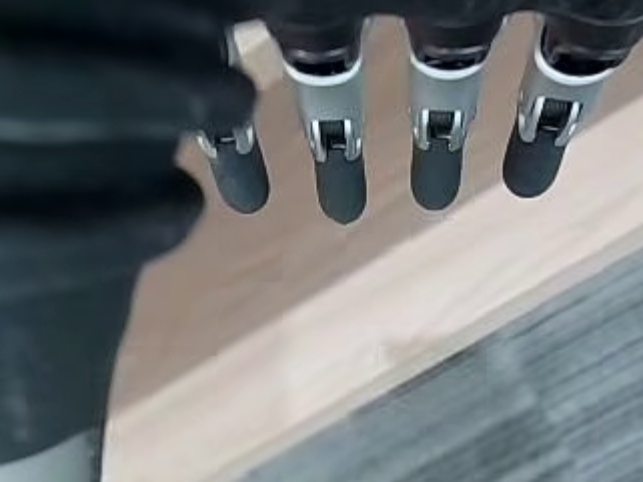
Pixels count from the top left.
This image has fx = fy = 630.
What's the distance to the surface at x=371, y=287 from the camera position (cm)? Just the number.
Answer: 59.5
Which is at a greater distance from the camera, the surface at x=319, y=337 or the surface at x=23, y=349?
Answer: surface at x=319, y=337
How far away does the surface at x=45, y=133 sit from the point where this was shot (cm)? Just the number.
Answer: 4.9
